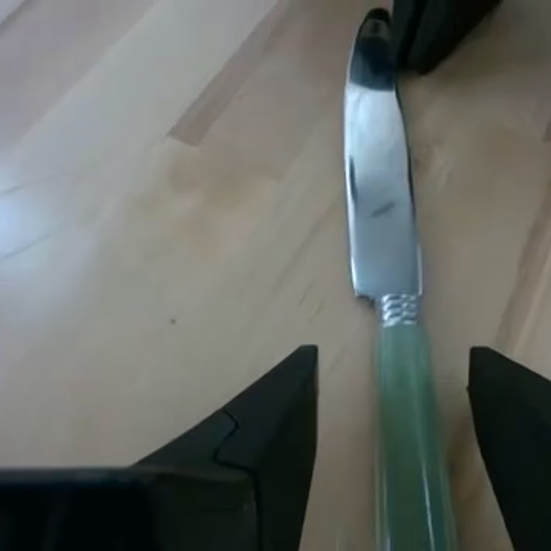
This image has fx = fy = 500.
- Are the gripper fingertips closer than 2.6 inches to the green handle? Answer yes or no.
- Yes.
